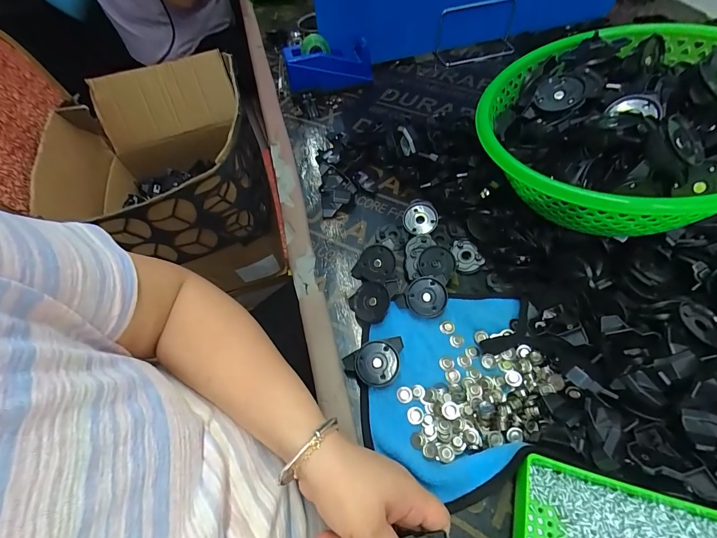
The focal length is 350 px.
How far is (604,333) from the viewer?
0.297m

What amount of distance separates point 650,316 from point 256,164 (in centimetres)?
61.5

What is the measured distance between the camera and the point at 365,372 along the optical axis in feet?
1.118

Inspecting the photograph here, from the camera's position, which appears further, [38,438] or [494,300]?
[494,300]

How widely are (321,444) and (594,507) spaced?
0.215m

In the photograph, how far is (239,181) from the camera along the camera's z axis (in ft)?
1.830

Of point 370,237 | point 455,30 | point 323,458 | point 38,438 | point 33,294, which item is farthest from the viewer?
point 455,30

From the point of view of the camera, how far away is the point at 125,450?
206mm

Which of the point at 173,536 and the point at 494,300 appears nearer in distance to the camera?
the point at 173,536

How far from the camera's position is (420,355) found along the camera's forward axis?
1.188 feet

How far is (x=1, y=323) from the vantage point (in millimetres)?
180

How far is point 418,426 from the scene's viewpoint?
1.055ft

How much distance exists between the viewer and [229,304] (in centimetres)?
33.2

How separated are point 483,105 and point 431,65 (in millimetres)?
364

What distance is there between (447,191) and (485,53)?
37.9cm

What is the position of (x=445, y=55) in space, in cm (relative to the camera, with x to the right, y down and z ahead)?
(16.0, -39.1, 64.3)

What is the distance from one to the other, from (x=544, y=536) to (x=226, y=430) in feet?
0.866

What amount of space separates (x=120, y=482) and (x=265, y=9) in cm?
100.9

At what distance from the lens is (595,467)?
0.267 m

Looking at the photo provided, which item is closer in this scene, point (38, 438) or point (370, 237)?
point (38, 438)

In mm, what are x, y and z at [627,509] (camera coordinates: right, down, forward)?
(203, 181, 265)

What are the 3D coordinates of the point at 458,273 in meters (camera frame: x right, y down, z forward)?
(0.117, 0.005, 0.409)

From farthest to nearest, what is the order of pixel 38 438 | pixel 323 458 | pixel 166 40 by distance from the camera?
pixel 166 40
pixel 323 458
pixel 38 438
